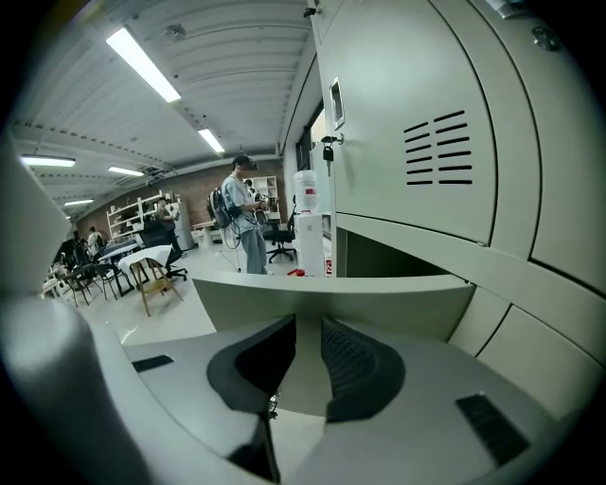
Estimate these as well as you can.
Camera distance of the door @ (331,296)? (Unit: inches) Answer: From where the picture was taken, the door @ (331,296) is about 4.2 inches away.
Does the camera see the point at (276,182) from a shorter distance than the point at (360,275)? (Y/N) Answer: N.
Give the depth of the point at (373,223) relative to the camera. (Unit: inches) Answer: The distance from the camera to the point at (373,223) is 7.5 inches.
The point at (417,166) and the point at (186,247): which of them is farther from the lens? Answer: Of the point at (417,166) and the point at (186,247), the more remote from the camera is the point at (186,247).
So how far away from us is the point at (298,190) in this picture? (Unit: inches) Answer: The point at (298,190) is at a depth of 61.5 inches.
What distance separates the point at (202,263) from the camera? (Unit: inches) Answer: The camera sees the point at (202,263) at a depth of 111.4 inches.
